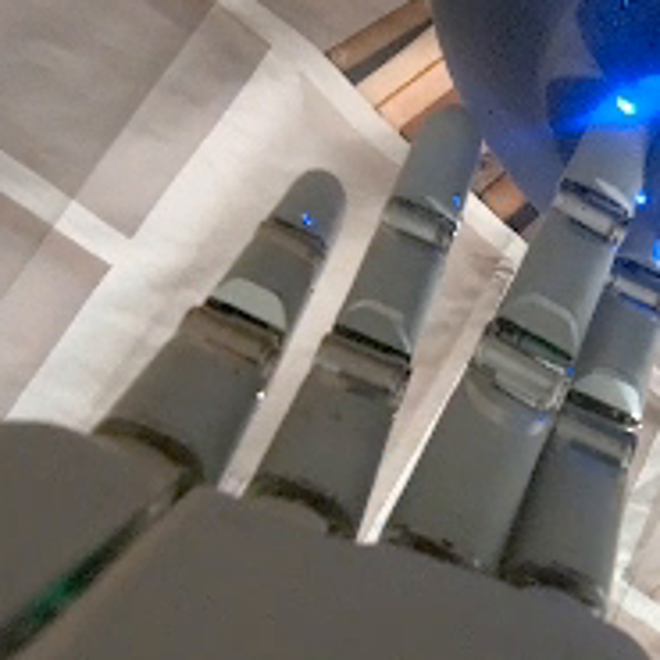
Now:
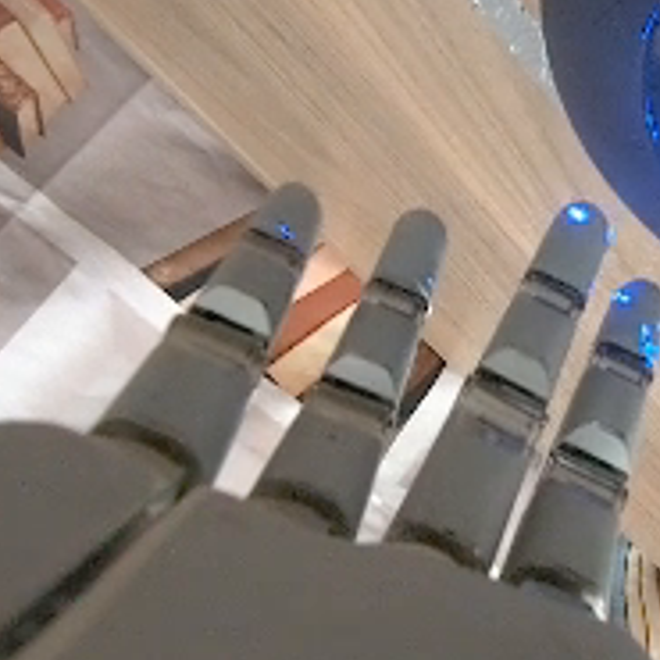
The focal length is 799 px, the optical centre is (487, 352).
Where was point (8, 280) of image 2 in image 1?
[217, 60]
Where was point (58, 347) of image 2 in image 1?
[261, 123]
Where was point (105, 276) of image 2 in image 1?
[295, 58]
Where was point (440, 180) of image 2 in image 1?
out of view
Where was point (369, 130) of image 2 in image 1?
out of view
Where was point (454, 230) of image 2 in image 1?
out of view
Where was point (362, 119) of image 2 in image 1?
out of view
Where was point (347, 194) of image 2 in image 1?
out of view
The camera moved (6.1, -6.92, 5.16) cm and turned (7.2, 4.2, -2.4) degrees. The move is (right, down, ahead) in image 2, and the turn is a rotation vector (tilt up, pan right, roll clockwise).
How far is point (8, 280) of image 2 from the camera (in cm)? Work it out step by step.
In image 1: (217, 60)
Lens distortion: small, but non-square pixels can throw off triangulation
Estimated depth ≈ 41.0 cm
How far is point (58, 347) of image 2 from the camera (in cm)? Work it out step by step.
In image 1: (261, 123)
Lens distortion: small, but non-square pixels can throw off triangulation
Estimated depth ≈ 42.2 cm
